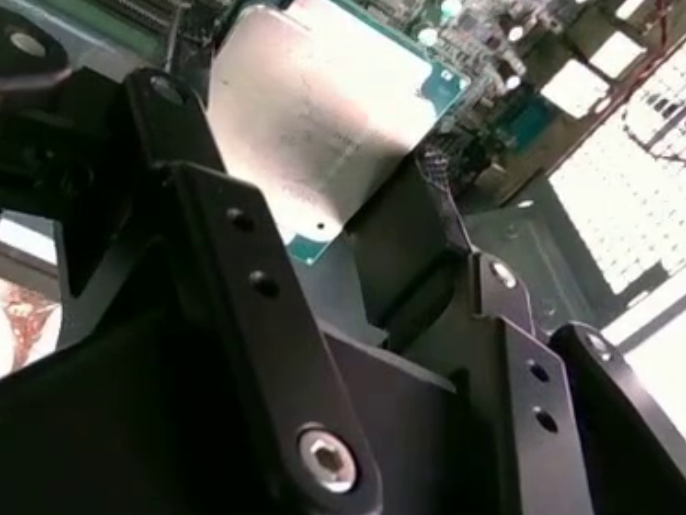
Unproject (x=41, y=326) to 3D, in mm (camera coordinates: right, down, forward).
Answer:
(-174, 40, 404)

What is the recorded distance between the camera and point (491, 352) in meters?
0.106

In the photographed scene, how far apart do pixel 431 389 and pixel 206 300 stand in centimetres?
3.8

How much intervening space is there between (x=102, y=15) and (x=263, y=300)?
0.251m

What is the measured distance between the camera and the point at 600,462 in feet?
0.382

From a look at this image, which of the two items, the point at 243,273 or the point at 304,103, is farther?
the point at 304,103

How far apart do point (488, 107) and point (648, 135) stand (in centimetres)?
9.0

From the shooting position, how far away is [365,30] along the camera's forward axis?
0.145 metres

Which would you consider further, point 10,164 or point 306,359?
point 10,164

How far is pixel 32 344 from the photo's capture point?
41.0 centimetres

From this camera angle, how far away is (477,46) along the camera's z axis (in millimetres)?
326

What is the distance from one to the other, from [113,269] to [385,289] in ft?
0.205

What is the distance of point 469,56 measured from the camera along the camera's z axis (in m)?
0.329

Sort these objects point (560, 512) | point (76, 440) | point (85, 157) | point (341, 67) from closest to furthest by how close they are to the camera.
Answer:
point (76, 440), point (560, 512), point (85, 157), point (341, 67)

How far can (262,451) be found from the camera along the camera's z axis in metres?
0.066

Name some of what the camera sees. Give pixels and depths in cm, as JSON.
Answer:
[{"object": "cpu", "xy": [313, 83], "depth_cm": 14.6}]

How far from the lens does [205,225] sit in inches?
3.36

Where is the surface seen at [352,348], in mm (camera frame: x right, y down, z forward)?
(1, 12, 98)
